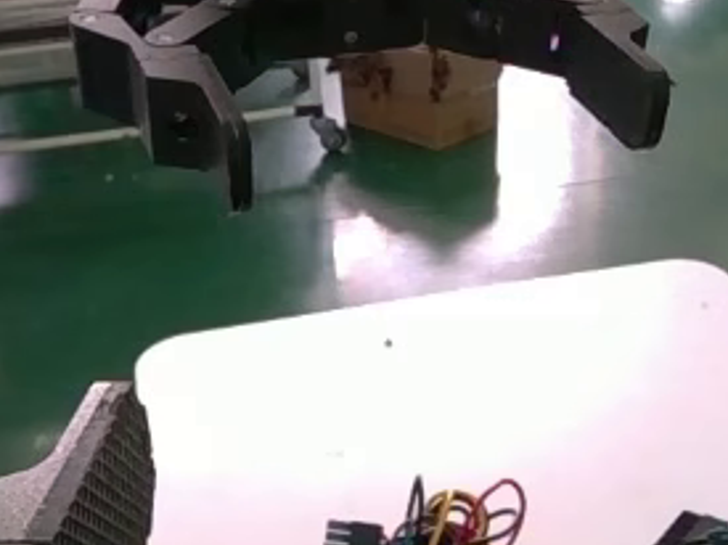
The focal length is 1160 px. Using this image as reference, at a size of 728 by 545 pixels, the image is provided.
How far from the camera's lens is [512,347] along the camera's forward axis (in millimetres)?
1014

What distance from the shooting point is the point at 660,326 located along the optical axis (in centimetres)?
103.0

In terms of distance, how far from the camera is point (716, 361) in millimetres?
982

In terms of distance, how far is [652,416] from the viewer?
3.017 ft

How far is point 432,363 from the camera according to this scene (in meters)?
0.999

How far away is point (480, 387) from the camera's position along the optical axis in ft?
3.168

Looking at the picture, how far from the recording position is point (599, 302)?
107.0cm
